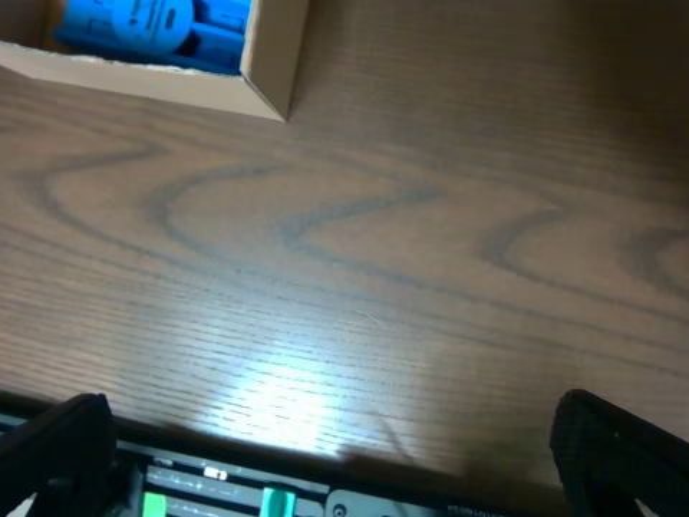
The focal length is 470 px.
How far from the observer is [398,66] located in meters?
0.312

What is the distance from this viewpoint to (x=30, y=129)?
0.331 meters

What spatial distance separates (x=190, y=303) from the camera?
332 millimetres

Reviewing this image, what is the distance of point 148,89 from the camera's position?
0.945 ft

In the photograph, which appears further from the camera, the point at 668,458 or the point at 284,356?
the point at 284,356

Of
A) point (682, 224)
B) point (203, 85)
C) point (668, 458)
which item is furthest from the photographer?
point (682, 224)

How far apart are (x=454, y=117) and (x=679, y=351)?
214 mm

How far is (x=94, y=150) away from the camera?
32.9 cm

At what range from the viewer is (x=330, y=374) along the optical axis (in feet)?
1.077

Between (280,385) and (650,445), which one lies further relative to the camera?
(280,385)

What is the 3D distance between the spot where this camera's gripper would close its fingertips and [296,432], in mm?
256

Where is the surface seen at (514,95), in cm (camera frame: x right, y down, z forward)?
(11.2, -10.7, 30.9)

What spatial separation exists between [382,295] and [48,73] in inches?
10.53

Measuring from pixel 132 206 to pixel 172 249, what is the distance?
0.043 m

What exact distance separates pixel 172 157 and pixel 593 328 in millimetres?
311

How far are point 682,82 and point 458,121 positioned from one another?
0.466ft

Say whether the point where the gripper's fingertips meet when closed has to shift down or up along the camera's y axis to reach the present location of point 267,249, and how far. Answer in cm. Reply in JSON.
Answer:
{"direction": "up", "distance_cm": 4.1}

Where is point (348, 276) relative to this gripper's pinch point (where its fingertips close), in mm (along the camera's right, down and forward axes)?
(6, -22, 228)

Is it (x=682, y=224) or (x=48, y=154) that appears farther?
(x=48, y=154)

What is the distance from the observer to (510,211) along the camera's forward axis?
1.029ft

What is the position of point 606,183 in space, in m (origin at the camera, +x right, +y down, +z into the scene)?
(0.171, -0.049, 0.309)

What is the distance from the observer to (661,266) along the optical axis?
31.0cm

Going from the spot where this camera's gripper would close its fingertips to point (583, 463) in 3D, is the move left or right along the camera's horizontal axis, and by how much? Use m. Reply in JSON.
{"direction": "right", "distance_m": 0.046}

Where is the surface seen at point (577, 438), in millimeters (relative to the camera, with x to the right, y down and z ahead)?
(43, 33, 86)

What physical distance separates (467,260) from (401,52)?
0.146 metres

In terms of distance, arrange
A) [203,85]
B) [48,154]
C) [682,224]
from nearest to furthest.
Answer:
[203,85], [682,224], [48,154]

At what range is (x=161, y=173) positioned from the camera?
0.327 m
